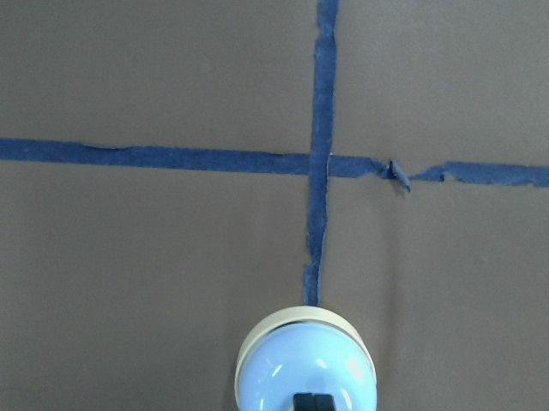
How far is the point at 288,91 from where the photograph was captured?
7.27 inches

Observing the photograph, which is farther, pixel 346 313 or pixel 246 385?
pixel 346 313

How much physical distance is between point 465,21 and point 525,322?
147 mm

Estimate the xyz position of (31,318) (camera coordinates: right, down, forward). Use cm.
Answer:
(-11.7, 5.5, 18.9)

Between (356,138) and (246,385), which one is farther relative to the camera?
(356,138)

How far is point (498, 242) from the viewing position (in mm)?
191

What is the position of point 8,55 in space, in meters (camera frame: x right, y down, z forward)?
(-0.123, -0.069, 0.181)

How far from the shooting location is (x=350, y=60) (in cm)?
18.4

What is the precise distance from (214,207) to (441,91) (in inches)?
4.72

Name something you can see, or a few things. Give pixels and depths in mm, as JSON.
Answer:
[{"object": "light-blue bell", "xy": [295, 364], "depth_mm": 158}]

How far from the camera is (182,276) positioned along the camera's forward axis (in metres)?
0.19

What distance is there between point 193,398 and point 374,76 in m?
0.18

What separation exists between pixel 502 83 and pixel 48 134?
8.40 inches

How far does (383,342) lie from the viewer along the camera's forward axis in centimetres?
19.3

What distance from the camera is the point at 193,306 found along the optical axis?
0.19 meters

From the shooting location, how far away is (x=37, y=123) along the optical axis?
183 mm

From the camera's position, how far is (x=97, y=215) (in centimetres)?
18.6
